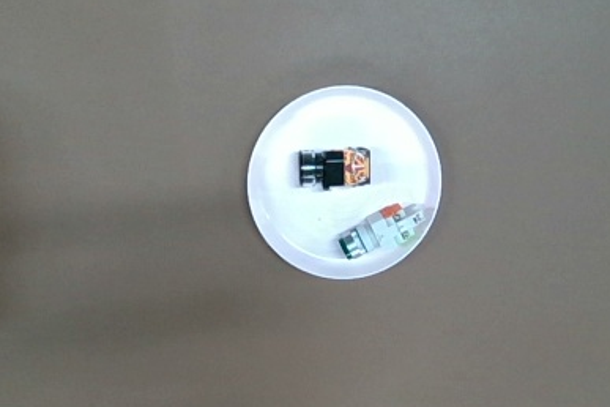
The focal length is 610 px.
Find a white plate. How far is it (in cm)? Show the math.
Position in the image: (301, 221)
Endpoints: (344, 85), (344, 278)
Size in the image = 278 - 85 = 193 px
Real size: about 18.5 cm
Depth = focal length * real size / size in the image = 610 * 18.5 / 193 = 58.5 cm
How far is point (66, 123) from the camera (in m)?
0.59
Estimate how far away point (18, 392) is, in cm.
65.6
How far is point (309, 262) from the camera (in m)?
0.61
